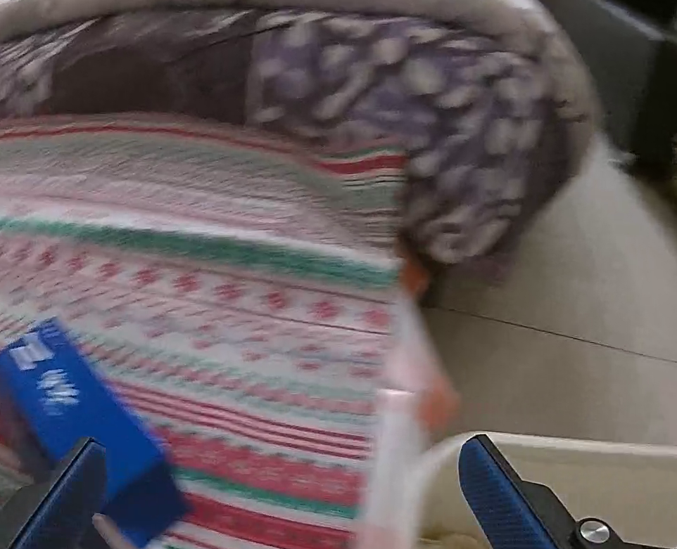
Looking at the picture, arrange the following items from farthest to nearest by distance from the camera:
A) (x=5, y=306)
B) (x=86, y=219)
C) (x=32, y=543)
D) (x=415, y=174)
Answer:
(x=415, y=174), (x=86, y=219), (x=5, y=306), (x=32, y=543)

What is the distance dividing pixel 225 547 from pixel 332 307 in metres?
0.142

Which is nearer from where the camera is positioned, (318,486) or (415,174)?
(318,486)

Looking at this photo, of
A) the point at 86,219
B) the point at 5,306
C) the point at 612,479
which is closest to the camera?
the point at 612,479

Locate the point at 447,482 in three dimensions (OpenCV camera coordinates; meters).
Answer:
(0.060, 0.107, 0.204)

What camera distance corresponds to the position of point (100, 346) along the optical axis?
223 mm

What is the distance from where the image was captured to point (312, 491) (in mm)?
179

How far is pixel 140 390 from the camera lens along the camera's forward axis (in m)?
0.207

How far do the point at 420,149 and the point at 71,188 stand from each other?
0.299 m

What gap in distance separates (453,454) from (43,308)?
0.264 metres

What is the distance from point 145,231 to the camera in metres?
0.268

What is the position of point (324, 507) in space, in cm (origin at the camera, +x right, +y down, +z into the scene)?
(-0.4, 10.3, 17.4)

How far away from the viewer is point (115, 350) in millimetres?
222

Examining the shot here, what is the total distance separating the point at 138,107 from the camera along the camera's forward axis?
0.400m

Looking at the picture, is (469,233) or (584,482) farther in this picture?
(469,233)

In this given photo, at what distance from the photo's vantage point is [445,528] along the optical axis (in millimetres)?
306

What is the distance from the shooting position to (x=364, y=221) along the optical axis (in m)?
0.336

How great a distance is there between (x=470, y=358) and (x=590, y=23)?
1177 millimetres

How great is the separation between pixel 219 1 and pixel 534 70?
34.0 cm

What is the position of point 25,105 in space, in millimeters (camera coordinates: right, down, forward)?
(-381, -230, 413)

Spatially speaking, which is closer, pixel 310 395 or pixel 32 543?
pixel 32 543

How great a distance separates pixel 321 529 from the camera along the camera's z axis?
166mm

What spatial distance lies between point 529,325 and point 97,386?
0.571 metres
